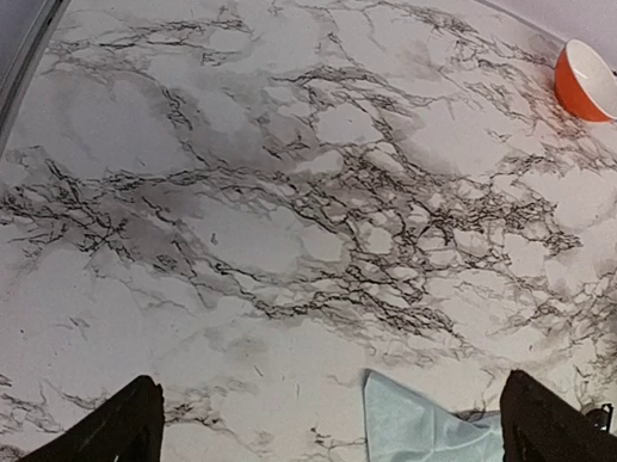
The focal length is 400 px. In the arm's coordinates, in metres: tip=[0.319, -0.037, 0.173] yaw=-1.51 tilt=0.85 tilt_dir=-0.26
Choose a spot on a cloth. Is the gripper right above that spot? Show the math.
Cloth: at (413, 435)
Going straight down, the gripper lands at: (246, 363)
Error right in the image ≈ 0.122 m
Error up in the image ≈ -0.060 m
Image right, in the arm's axes = (cos(yaw), sin(yaw)) = (cos(-1.51), sin(-1.51)) = (0.061, -0.998)
Image up, in the arm's axes = (-sin(yaw), cos(yaw)) = (0.998, 0.061)
Move = error right × image right + error up × image up = 0.122 × (0.061, -0.998) + (-0.060) × (0.998, 0.061) = (-0.052, -0.125) m
Goal = tip + move = (0.319, -0.037) + (-0.052, -0.125) = (0.267, -0.162) m
Distance to move = √((-0.052)² + (-0.125)²) = 0.135 m
Lined up (within 0.02 m)? 0.135 ≥ 0.02, so no
